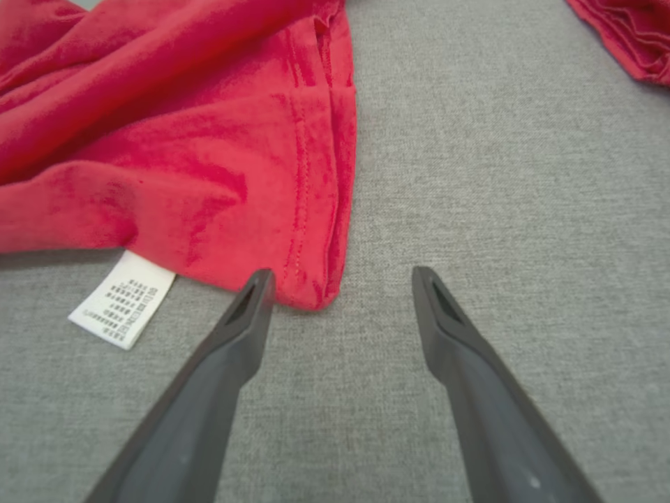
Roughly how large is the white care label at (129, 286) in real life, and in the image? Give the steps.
Physical span ≈ 3.1 cm
Edge pixels: (97, 336), (147, 259)
Span in pixels = sqrt((147 - 97)^2 + (336 - 259)^2) = 92 px
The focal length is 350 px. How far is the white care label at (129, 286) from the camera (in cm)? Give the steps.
Depth = focal length * physical span / span in pixels = 350 * 3.1 / 92 = 11.8 cm
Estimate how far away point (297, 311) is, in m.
0.118
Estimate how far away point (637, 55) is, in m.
0.168
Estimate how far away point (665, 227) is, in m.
0.122
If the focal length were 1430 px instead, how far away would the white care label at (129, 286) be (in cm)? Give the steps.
Depth = focal length * physical span / span in pixels = 1430 * 3.1 / 92 = 48.2 cm
